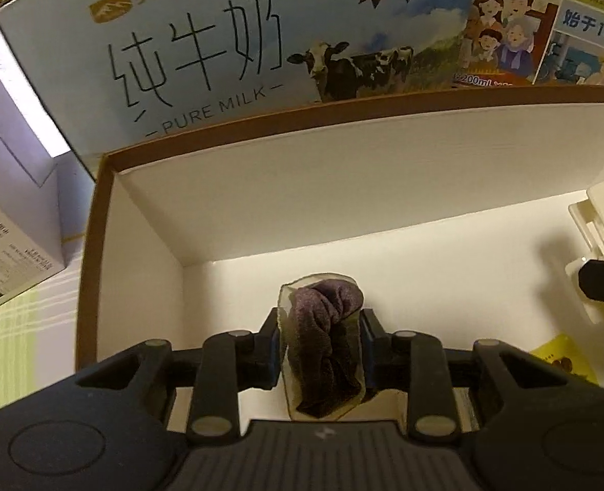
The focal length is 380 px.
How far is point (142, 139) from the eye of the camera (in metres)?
0.199

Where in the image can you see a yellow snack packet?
[563,360]

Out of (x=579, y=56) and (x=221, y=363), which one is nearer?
(x=221, y=363)

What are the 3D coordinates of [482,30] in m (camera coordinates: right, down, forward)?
(0.154, -0.185, 0.264)

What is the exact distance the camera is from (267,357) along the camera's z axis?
10.2 cm

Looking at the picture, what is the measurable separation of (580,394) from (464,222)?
0.213 m

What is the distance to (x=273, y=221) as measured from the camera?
0.743 ft

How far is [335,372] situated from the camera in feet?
0.425

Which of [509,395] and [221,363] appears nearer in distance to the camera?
[509,395]

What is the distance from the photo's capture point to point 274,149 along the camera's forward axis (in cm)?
17.6

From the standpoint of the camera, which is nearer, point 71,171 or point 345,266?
point 345,266

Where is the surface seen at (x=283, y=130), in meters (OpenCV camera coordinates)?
(-0.009, -0.052, 0.168)

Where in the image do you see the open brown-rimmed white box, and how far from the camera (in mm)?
[387, 201], 226 mm

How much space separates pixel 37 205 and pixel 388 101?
0.271 m

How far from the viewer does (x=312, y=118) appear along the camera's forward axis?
0.544ft

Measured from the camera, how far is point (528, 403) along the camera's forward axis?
0.061m

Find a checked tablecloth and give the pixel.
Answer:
(2, 339)

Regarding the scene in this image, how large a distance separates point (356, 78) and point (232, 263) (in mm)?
148

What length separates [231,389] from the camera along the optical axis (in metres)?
0.075

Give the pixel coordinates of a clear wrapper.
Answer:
(325, 349)

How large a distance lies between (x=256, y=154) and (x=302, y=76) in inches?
2.77
